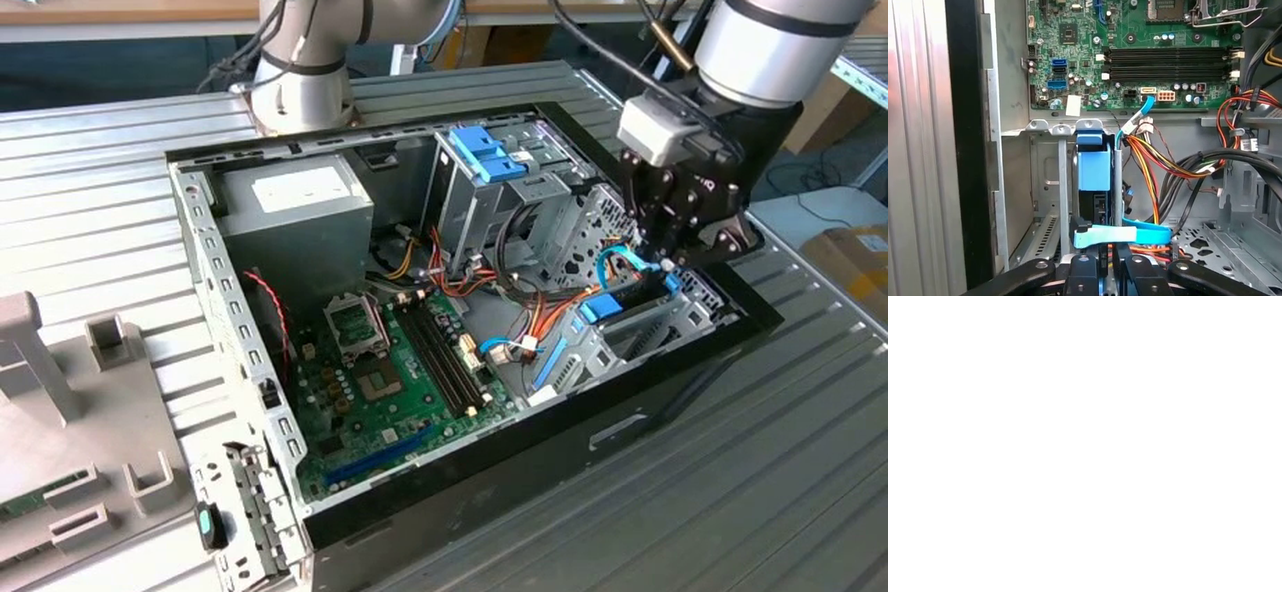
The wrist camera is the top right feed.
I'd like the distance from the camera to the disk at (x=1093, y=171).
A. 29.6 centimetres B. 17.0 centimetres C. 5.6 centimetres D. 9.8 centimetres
B
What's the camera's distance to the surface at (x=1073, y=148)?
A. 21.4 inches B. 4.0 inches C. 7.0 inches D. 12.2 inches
C
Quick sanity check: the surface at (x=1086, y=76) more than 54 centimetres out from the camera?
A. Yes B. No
B
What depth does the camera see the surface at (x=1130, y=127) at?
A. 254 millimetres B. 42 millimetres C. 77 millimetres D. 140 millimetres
A
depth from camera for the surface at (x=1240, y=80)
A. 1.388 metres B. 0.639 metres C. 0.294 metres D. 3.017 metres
C
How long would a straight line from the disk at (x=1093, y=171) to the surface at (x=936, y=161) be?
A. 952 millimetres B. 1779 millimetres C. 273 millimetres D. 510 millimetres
C
